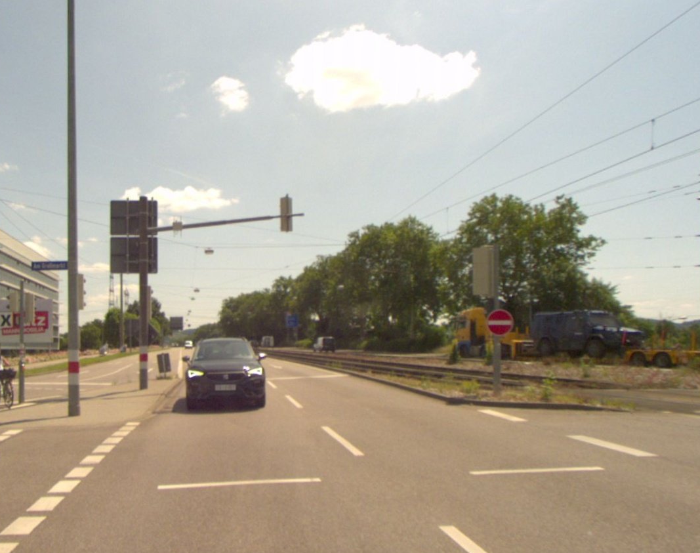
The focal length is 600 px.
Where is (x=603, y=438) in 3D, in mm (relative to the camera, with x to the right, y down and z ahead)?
(3711, 2542, 10227)

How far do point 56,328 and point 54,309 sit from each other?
1863mm

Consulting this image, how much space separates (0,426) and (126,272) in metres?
8.21

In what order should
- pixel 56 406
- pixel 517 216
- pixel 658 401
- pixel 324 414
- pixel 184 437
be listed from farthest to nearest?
1. pixel 517 216
2. pixel 658 401
3. pixel 56 406
4. pixel 324 414
5. pixel 184 437

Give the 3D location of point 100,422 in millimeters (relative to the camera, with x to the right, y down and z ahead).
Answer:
(-5210, 3017, 11424)

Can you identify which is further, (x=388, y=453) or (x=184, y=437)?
(x=184, y=437)

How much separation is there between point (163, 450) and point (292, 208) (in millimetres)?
12467

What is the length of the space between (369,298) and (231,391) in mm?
69216

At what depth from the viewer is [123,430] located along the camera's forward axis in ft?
34.3

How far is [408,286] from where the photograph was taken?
243ft

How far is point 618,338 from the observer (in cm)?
3686

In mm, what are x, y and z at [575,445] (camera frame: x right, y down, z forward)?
(3125, 2504, 9602)

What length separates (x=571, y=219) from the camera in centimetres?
5760

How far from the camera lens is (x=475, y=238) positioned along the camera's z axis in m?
58.7

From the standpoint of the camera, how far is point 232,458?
319 inches

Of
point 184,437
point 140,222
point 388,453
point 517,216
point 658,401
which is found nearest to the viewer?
point 388,453

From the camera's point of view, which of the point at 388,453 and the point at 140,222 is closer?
the point at 388,453

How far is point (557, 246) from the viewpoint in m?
57.0

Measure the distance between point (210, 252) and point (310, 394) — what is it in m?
27.2

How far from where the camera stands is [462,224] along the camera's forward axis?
6240 centimetres

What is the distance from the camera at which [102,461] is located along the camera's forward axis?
7.60 meters

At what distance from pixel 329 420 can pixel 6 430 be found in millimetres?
6503
